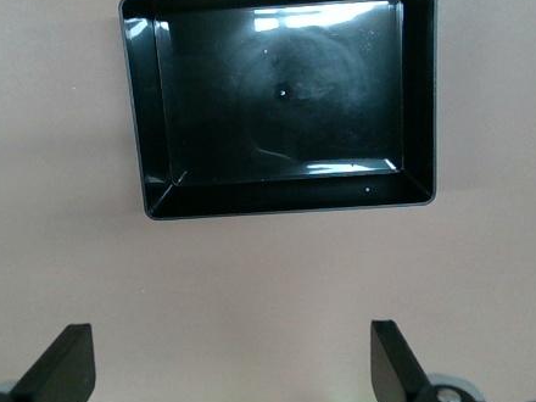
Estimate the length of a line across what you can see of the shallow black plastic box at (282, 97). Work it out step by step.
True span ≈ 32.7 cm
Edge pixels: (133, 107), (434, 87)
Apparent span = √((434 - 133)² + (107 - 87)²) = 302 px
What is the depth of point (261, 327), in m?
0.665
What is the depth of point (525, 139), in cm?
59.1
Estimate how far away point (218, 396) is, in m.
0.695
